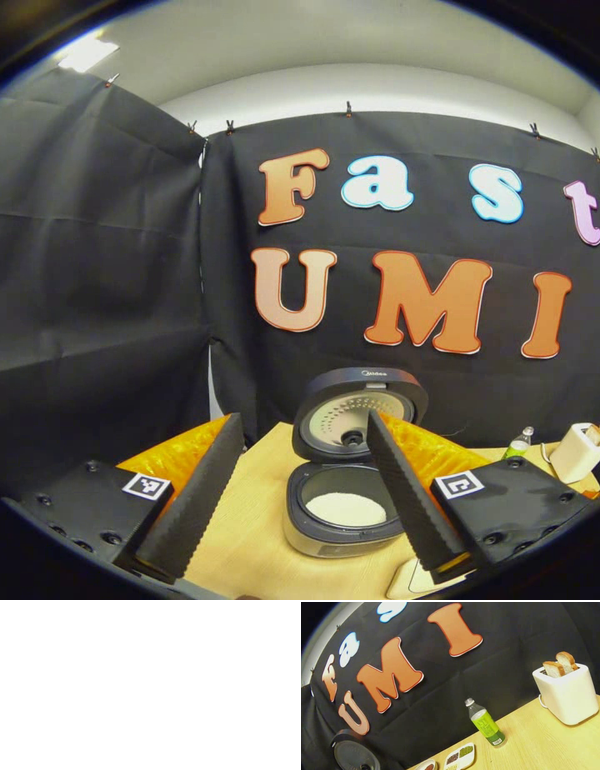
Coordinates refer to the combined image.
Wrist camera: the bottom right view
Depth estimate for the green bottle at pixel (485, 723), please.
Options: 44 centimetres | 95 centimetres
44 centimetres
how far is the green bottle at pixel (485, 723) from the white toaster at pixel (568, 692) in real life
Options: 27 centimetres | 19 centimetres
27 centimetres
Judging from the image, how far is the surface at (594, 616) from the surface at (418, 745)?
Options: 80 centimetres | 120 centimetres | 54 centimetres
120 centimetres
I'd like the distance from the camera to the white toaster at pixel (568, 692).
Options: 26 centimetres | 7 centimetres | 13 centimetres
26 centimetres
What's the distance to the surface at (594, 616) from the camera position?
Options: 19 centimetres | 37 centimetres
37 centimetres
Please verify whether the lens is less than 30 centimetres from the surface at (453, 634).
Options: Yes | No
No
